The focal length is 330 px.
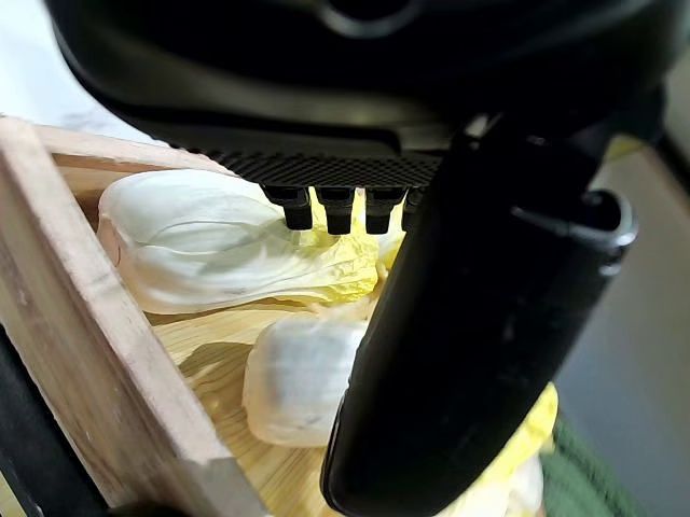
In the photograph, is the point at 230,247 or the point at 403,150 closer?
the point at 403,150

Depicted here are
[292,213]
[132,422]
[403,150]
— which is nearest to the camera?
[403,150]

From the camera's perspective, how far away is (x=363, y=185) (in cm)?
8.6

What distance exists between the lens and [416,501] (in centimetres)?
7.7

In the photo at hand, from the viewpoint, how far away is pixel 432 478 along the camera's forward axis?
7.2cm

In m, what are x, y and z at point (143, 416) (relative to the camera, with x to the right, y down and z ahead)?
(-0.070, 0.047, 0.105)

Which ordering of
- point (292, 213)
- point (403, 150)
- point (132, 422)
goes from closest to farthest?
point (403, 150) < point (132, 422) < point (292, 213)

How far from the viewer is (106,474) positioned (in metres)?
0.114

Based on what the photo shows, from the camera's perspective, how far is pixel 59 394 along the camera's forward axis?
4.81 inches

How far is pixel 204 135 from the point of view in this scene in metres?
0.060

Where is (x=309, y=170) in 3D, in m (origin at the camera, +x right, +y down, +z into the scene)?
(-0.012, -0.023, 0.076)

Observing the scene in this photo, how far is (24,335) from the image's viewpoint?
0.425ft

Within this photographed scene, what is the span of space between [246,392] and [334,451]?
92mm

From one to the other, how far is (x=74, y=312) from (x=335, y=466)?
109mm

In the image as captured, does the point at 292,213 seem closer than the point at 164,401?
No

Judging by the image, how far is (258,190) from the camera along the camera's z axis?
0.570 ft

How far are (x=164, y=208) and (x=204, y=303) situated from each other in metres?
0.046

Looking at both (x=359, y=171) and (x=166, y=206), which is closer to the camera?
(x=359, y=171)

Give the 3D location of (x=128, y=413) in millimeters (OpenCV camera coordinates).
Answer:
(-77, 47, 107)

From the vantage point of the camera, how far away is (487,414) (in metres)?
0.061

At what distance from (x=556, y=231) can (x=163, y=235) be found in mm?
148

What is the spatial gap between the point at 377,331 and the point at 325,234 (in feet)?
0.480

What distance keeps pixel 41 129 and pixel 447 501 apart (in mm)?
174
